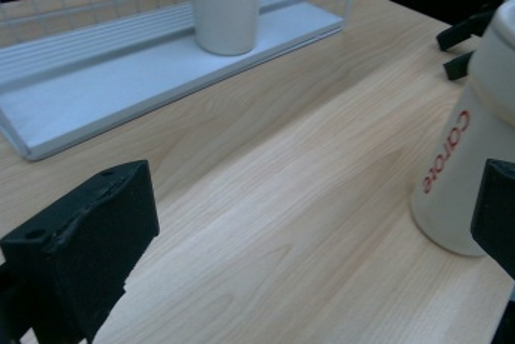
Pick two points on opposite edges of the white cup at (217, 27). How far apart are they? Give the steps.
True size ≈ 6.0 cm
Endpoints: (196, 27), (256, 27)
Apparent size = 256 − 196 = 60 px
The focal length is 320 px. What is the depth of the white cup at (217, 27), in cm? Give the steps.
Distance from the camera = focal length × true size / apparent size = 320 × 6.0 / 60 = 32.0 cm
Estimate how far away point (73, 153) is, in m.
0.245
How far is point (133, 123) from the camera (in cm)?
27.4
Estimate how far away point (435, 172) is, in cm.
20.8
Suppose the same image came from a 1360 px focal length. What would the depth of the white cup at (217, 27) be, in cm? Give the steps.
Distance from the camera = focal length × true size / apparent size = 1360 × 6.0 / 60 = 136.0 cm
